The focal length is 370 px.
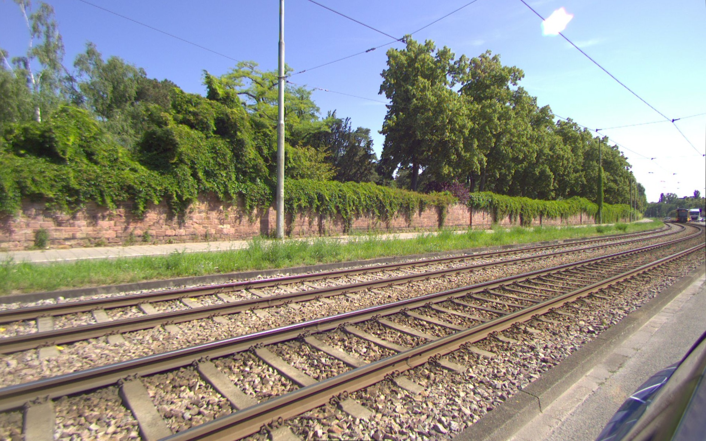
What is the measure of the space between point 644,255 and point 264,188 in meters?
15.1

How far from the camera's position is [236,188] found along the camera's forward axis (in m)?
14.5

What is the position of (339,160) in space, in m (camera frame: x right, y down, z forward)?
(-0.71, -4.42, 29.81)

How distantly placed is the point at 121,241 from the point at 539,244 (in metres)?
16.6

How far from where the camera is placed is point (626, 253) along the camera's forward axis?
14.2 meters

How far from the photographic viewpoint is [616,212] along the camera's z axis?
200ft

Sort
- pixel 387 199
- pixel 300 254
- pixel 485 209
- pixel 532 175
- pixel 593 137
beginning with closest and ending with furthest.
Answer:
pixel 300 254, pixel 387 199, pixel 485 209, pixel 532 175, pixel 593 137

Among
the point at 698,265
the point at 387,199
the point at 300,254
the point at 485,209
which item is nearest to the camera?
the point at 300,254

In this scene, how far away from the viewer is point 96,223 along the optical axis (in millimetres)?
11637

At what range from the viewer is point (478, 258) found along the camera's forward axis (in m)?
12.5

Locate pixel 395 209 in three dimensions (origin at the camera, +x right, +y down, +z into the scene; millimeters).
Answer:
(2825, -372, 21834)

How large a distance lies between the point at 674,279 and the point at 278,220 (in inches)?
519

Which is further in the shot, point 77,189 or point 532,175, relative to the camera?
point 532,175

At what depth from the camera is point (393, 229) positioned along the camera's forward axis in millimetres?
21760

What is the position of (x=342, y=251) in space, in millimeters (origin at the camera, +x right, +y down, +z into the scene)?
(-183, 996, 10854)

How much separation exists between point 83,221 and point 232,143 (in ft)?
18.2

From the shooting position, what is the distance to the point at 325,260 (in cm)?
987

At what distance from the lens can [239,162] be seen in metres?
14.6

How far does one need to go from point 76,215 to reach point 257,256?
6.67 m

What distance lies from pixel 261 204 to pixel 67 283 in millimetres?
9539

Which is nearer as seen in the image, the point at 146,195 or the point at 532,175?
the point at 146,195

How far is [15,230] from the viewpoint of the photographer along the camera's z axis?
10.3 m
